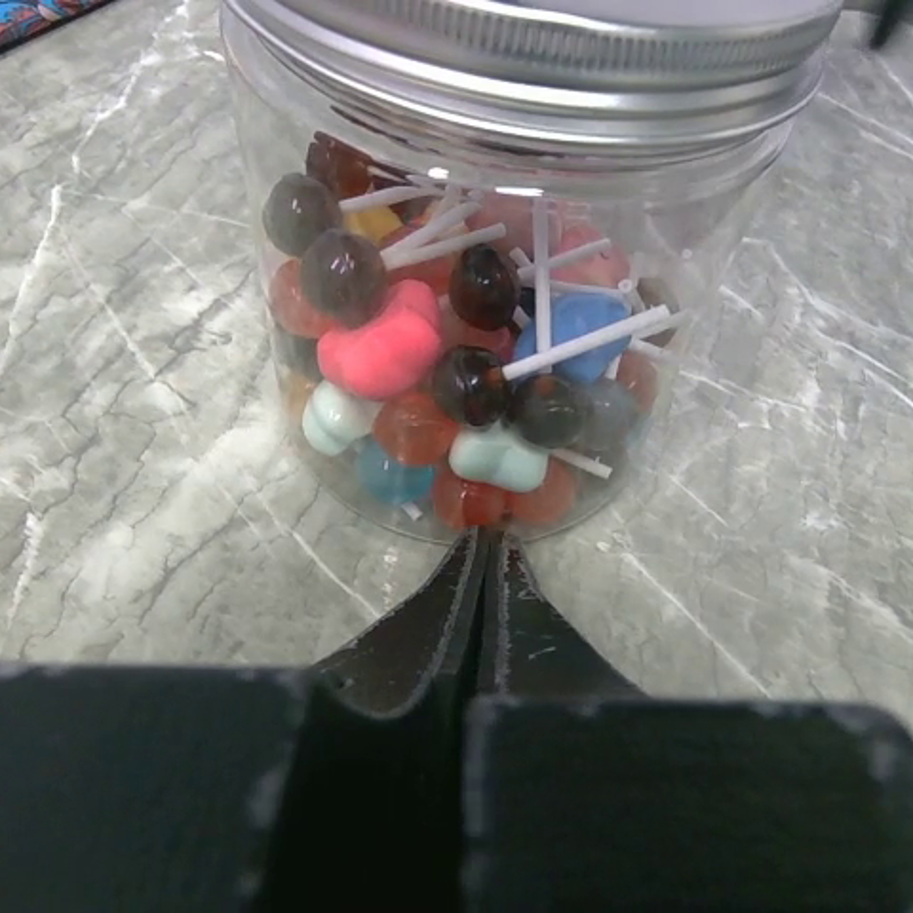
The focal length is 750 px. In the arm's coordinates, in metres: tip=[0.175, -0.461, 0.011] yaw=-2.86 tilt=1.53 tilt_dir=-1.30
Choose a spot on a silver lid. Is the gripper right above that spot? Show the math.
Silver lid: at (525, 46)
Going straight down, the gripper lands at: (492, 549)
Offset right in the image: about -0.009 m (as if seen from straight overhead; perspective puts the point's pixel right of the landing spot)
Offset up in the image: about 0.004 m
Image right, in the arm's axes = (cos(yaw), sin(yaw)) = (cos(-2.86), sin(-2.86)) = (-0.961, -0.278)
Image up, in the arm's axes = (-sin(yaw), cos(yaw)) = (0.278, -0.961)
Move = offset right * image right + offset up * image up = -0.009 * (-0.961, -0.278) + 0.004 * (0.278, -0.961) = (0.010, -0.001) m
New position = tip + move = (0.175, -0.461) + (0.010, -0.001) = (0.185, -0.462) m
Distance to move = sqrt(0.010^2 + (-0.001)^2) = 0.010 m
Lined up (within 0.02 m)? 0.010 < 0.02, so yes
